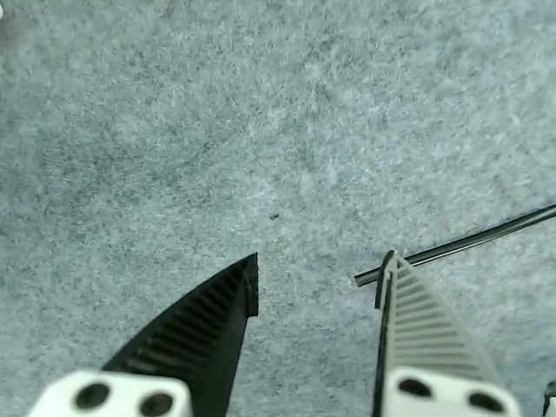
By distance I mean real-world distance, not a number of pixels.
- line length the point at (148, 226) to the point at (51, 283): 6.3 centimetres
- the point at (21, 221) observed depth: 18.8 centimetres
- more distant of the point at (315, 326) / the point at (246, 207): The point at (315, 326)
